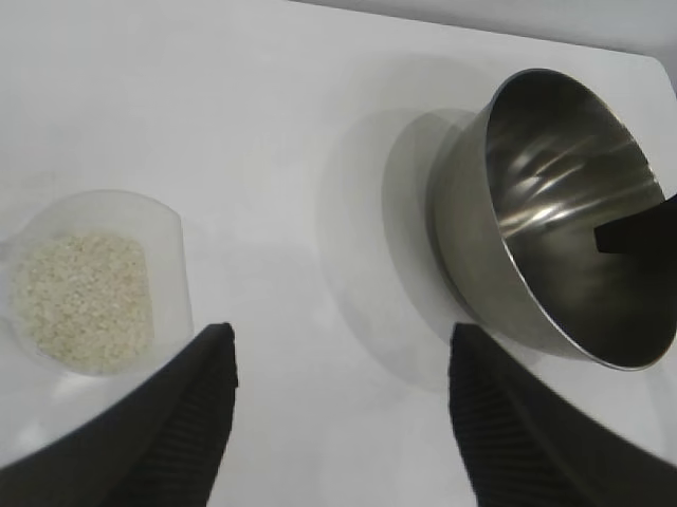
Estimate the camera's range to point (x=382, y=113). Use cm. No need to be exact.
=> 42
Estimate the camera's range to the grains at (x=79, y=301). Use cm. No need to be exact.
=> 22
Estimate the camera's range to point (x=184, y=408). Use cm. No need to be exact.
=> 9
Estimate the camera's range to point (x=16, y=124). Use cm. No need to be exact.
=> 27
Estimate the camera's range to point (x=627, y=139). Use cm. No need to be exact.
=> 41
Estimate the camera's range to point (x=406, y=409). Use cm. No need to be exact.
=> 35
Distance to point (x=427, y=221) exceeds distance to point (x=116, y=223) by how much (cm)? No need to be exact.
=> 15
